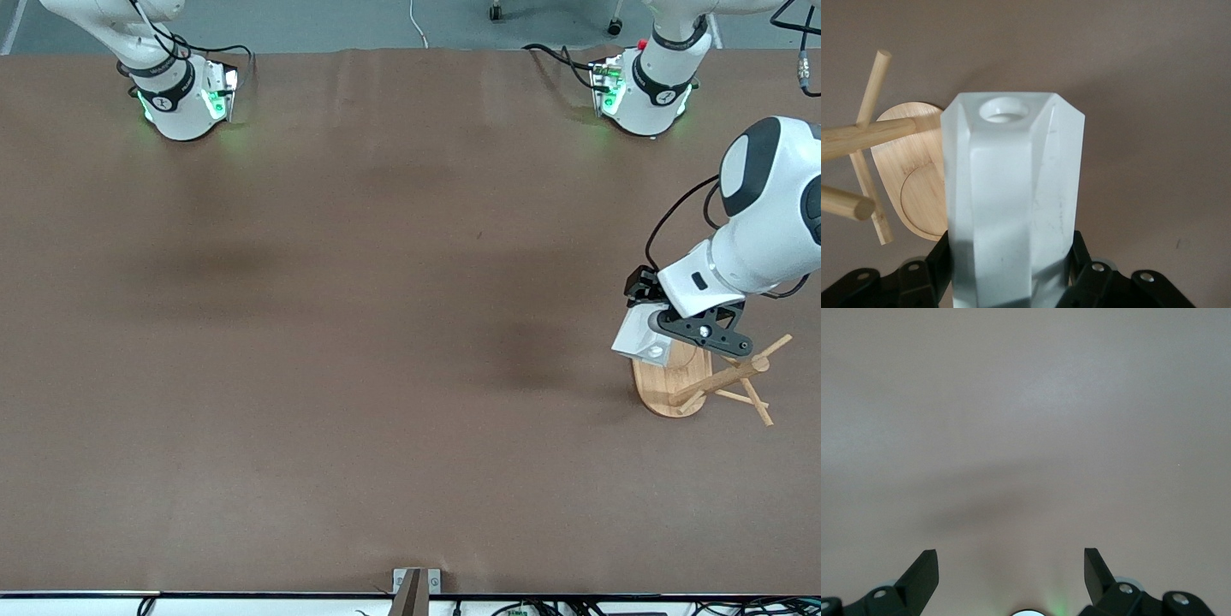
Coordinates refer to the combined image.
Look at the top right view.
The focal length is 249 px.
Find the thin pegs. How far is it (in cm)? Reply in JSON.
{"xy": [859, 137], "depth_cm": 21.8}
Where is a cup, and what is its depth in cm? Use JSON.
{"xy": [1014, 200], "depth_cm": 9.1}
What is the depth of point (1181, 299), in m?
0.091
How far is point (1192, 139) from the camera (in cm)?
41.0
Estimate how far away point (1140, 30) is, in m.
0.368
